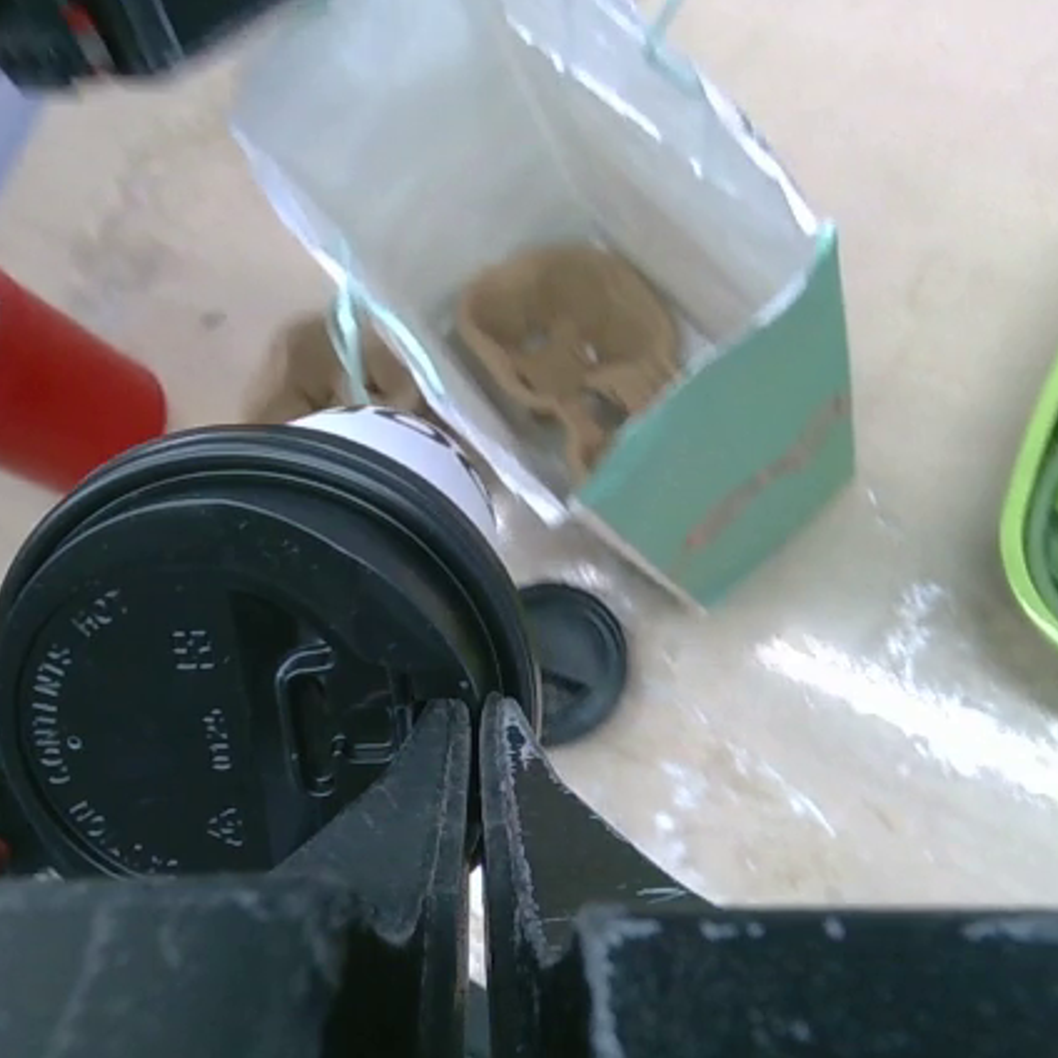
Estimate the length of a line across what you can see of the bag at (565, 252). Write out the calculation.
True size: about 12.8 cm
Endpoints: (417, 381), (734, 107)
Apparent size = sqrt((734 - 417)^2 + (381 - 107)^2) = 419 px
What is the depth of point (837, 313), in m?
0.311
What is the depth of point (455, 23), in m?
0.429
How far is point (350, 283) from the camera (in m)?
0.327
